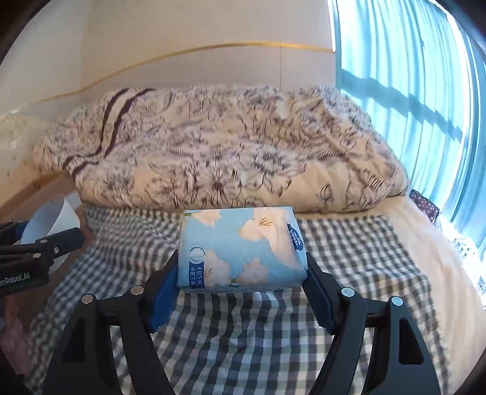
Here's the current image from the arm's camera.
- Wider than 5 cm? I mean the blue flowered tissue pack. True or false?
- True.
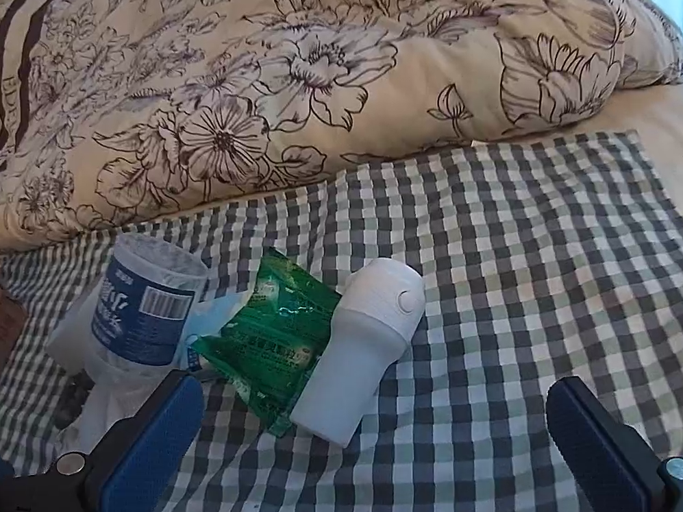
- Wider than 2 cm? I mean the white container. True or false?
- True.
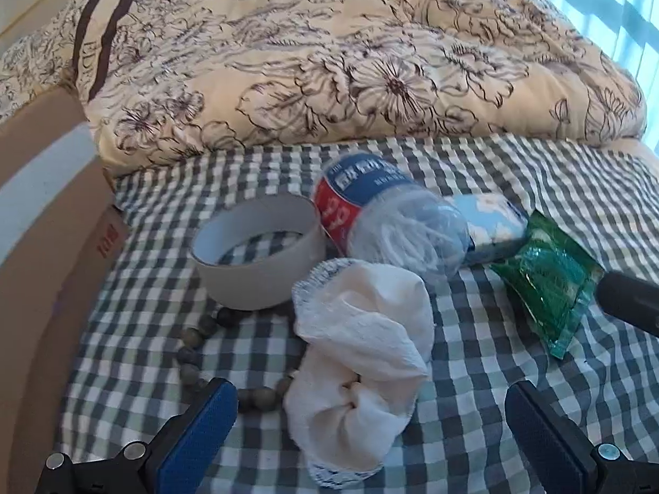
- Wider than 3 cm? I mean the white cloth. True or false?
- True.
